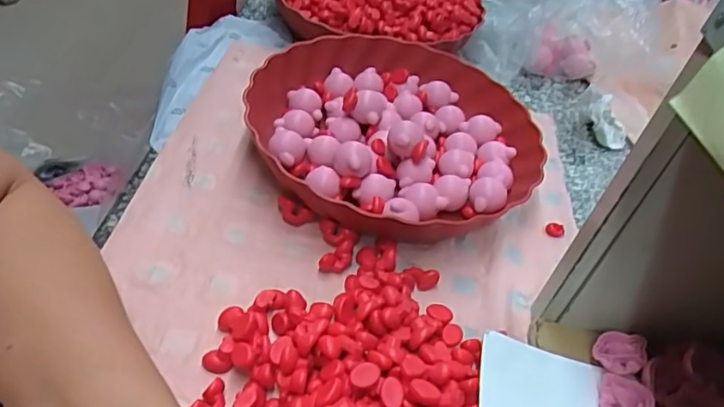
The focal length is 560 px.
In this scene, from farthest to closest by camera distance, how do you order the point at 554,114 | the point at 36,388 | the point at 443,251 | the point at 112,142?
the point at 112,142, the point at 554,114, the point at 443,251, the point at 36,388

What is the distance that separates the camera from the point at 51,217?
1.049ft

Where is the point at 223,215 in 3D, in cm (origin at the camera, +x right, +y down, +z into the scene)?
(-10.2, 0.9, 41.4)

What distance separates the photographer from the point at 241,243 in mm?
399

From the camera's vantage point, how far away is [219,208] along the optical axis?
42.0 cm

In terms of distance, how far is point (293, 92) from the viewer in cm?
49.6

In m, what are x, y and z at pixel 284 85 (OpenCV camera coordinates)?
(-0.069, -0.105, 0.499)

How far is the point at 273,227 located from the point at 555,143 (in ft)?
0.972

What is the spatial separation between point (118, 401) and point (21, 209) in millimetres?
140

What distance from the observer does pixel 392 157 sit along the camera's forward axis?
47.3cm

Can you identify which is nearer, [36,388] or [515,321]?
[36,388]

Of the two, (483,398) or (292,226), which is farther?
(292,226)

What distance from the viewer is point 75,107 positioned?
4.090ft

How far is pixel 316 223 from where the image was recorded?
423 mm

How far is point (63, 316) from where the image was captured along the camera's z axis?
27.2cm

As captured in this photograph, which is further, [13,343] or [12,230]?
[12,230]

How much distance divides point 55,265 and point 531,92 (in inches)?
19.67

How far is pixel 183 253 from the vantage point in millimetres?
385

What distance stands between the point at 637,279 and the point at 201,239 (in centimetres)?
28.5

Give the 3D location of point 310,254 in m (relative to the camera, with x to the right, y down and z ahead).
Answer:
(-0.037, 0.037, 0.406)

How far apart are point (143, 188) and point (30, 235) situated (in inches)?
4.89

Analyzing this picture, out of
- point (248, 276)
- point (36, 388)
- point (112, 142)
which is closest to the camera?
point (36, 388)

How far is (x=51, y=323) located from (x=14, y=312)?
0.071ft
